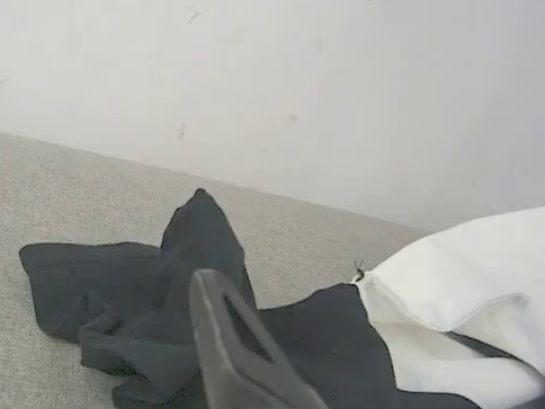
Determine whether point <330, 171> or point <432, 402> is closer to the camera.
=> Point <432, 402> is closer.
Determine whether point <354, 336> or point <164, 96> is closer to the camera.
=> Point <354, 336> is closer.
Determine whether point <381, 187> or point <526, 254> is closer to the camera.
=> Point <526, 254> is closer.
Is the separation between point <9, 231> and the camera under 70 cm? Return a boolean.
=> True
